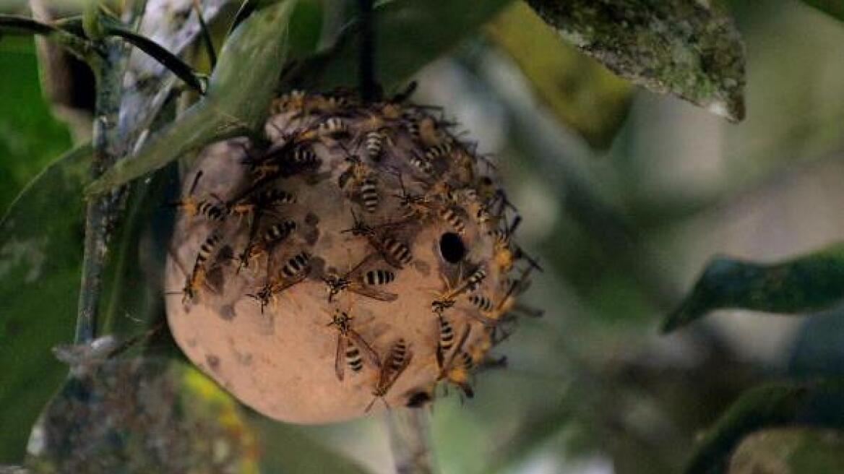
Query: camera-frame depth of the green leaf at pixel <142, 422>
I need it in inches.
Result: About 13.2 inches.
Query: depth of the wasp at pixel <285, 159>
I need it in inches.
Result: About 12.4 inches.
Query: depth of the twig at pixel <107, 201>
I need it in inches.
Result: About 12.4 inches.
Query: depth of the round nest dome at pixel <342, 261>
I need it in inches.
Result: About 12.1 inches.
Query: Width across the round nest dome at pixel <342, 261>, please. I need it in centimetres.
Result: About 6.1 centimetres.
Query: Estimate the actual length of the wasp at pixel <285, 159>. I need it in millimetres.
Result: About 13 millimetres.
